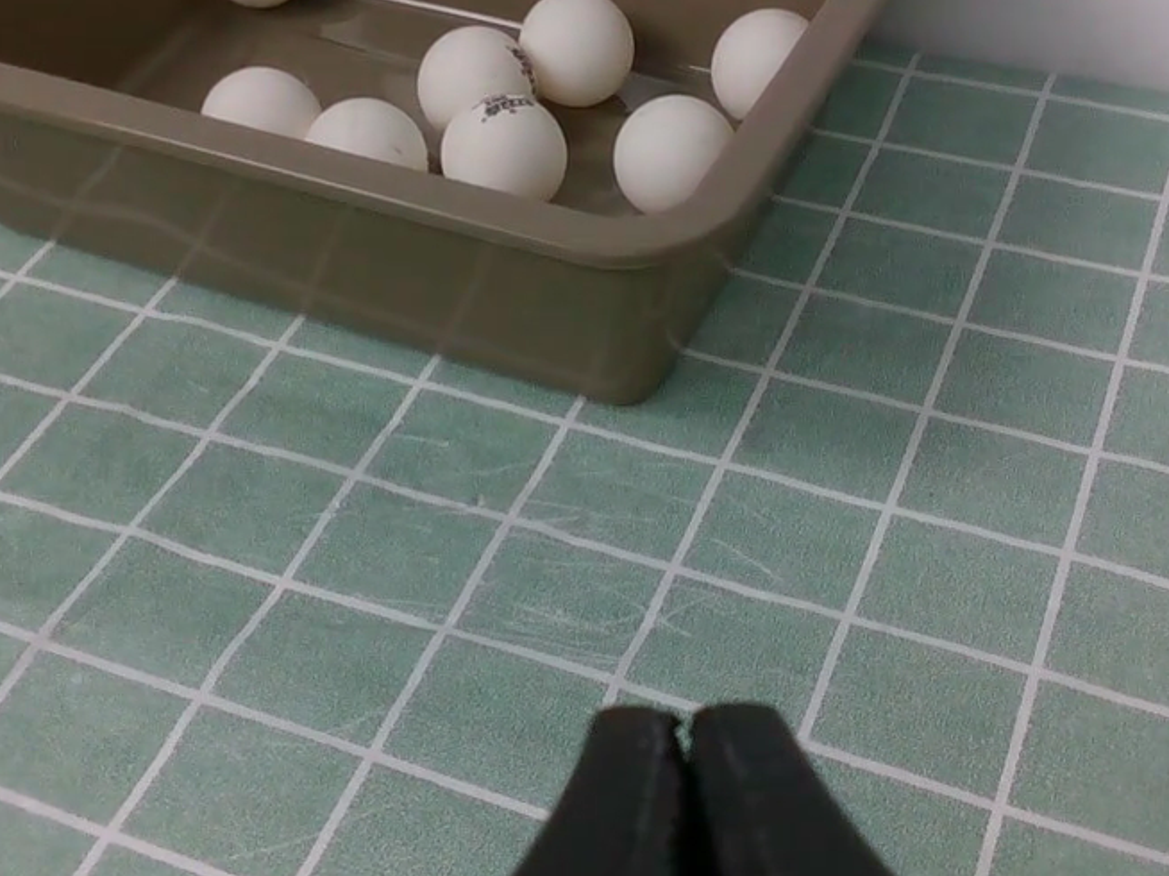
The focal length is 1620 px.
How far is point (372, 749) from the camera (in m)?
0.398
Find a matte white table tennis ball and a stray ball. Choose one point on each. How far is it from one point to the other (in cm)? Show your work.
Matte white table tennis ball: at (576, 42), depth ≈ 54.1 cm
Stray ball: at (260, 95), depth ≈ 50.7 cm
Offset in the image plane ≈ 10.1 cm
Depth offset = 54.1 − 50.7 = 3.4 cm
Straight-line distance = √(offset in the image plane² + depth offset²) = √(10.1² + 3.4²) = 10.7 cm
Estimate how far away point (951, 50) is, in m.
0.597
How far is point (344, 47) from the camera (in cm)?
59.8
